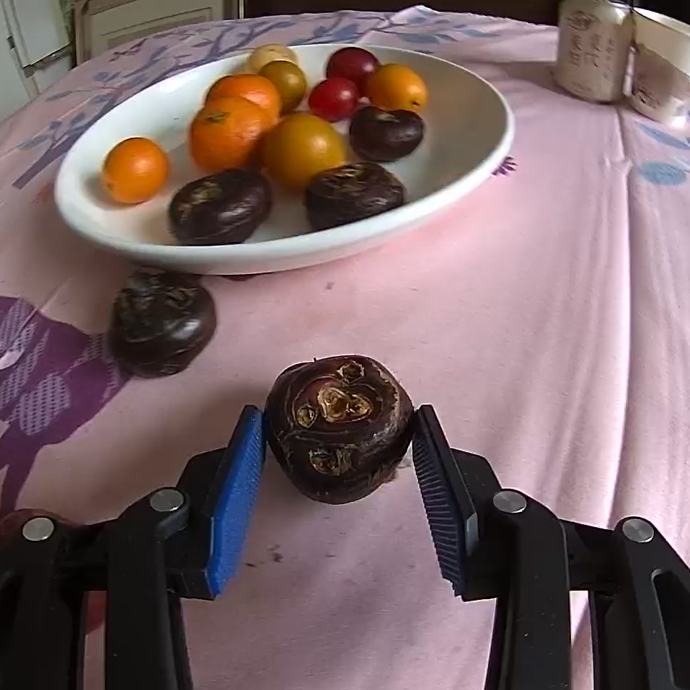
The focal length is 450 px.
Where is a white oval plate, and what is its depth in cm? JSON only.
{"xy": [467, 118], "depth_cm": 23.5}
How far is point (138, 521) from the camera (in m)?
0.07
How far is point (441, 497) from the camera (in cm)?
8.2
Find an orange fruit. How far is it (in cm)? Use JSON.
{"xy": [135, 170], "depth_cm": 19.9}
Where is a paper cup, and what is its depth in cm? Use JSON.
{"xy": [671, 59], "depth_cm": 22.4}
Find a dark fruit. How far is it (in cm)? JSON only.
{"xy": [335, 414], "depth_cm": 11.4}
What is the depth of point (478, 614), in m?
0.09
